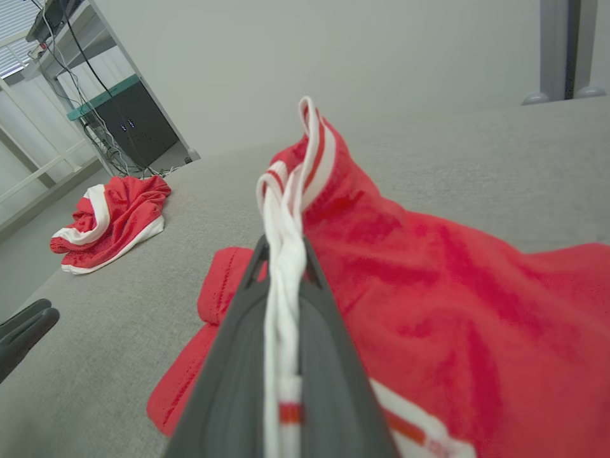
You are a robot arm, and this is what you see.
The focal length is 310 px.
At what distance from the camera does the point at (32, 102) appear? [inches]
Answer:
92.4 inches
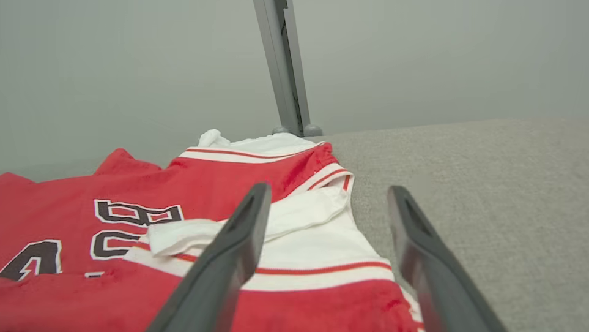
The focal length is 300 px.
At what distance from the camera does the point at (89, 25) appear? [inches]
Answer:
24.1 inches
